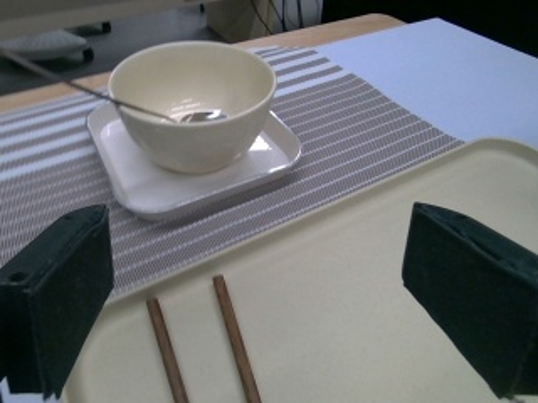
1. In terms of distance from the camera, is the beige tray seen at (348, 345) closer or farther than the cream bowl seen at (182, 78)?
closer
2. In terms of the image's left and right, which way does the cream bowl seen at (182, 78) go to reach the beige tray seen at (348, 345)?
right
3. Does the cream bowl seen at (182, 78) span less than 200 mm in width? Yes or no?
Yes
4. Which way in the image, up or down, should the robot move the beige tray seen at (348, 345) to put it at the cream bowl seen at (182, 78)?
up
